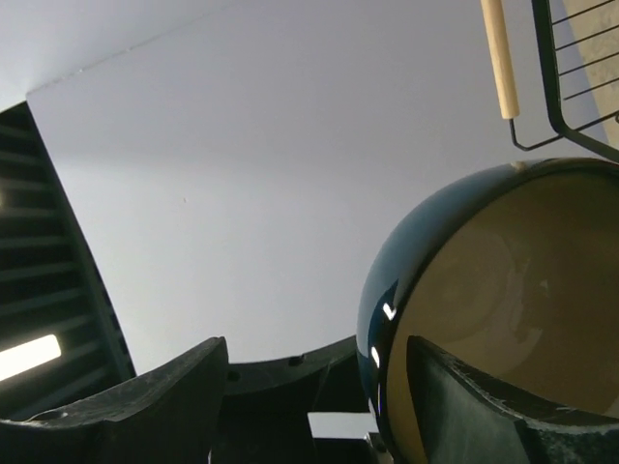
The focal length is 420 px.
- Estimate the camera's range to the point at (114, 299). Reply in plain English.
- 813 mm, roughly.
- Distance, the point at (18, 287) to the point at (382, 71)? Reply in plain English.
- Just about 1946 mm.
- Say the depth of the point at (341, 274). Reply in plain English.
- Its depth is about 742 mm.
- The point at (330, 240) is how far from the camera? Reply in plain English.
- The camera is 739 mm from the point at (330, 240).
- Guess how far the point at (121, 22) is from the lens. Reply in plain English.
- About 657 mm from the camera.
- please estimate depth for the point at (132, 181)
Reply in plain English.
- Estimated at 782 mm.
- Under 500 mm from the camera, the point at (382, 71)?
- No.
